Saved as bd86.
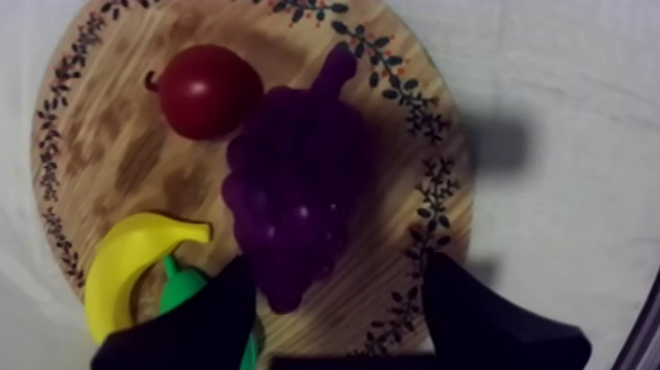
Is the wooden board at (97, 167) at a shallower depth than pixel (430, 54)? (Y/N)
N
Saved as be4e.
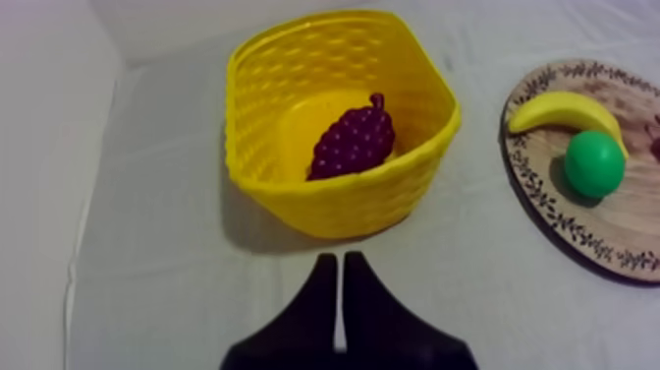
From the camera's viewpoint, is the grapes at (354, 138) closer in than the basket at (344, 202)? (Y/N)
N
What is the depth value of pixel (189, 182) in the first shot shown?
23.1 centimetres
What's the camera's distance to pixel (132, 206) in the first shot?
24.2 centimetres
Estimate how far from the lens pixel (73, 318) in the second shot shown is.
35.8 centimetres
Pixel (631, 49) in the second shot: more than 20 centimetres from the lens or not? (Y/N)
Y
